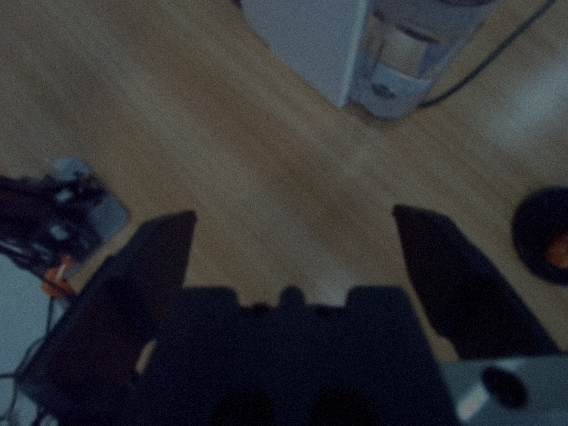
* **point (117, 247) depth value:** 12.3 in
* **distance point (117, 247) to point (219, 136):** 7.1 in
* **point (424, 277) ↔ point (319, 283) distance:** 8.1 in
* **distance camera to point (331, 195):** 12.2 in
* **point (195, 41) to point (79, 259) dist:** 12.2 in
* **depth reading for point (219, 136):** 12.9 in
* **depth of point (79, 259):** 11.9 in
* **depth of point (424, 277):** 3.9 in
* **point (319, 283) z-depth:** 11.7 in
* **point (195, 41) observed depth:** 13.7 in
